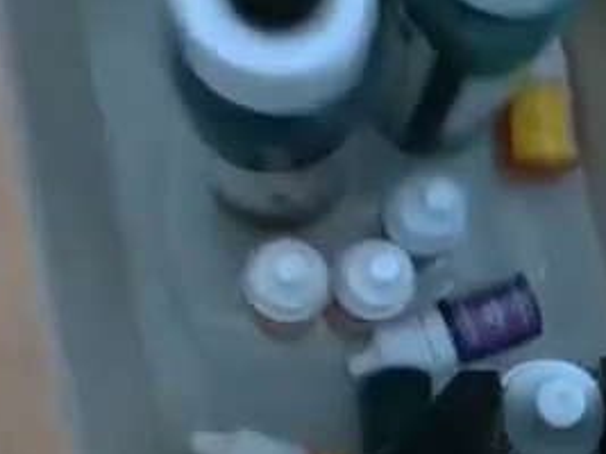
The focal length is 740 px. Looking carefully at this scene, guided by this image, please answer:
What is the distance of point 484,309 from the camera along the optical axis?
0.185m

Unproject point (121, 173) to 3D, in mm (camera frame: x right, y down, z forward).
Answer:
(-44, -13, 202)

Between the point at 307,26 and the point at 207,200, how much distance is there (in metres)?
0.088

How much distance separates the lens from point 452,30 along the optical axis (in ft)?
0.454

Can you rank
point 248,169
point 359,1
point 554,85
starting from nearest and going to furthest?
1. point 359,1
2. point 248,169
3. point 554,85

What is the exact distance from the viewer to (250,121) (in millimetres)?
131

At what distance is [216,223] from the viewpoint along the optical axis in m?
0.199

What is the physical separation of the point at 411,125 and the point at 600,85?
0.054 meters

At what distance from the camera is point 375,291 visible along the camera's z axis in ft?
0.583

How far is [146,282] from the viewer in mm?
196

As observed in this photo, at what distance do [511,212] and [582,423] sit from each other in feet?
0.399

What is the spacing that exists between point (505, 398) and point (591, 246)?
124 mm

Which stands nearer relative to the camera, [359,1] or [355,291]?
[359,1]

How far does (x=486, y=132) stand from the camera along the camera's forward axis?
0.205m

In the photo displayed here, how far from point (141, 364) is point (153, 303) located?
1.5cm

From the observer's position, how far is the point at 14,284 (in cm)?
19.8

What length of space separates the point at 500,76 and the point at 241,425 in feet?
0.345

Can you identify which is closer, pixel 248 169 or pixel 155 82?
pixel 248 169

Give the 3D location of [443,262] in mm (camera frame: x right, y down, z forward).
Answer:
(38, 10, 198)

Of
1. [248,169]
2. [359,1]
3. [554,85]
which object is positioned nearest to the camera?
[359,1]

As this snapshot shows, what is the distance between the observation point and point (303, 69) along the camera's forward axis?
0.389 feet

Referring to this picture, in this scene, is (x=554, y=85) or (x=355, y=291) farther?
(x=554, y=85)

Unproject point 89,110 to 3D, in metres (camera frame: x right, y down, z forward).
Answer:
(-0.050, -0.028, 0.201)
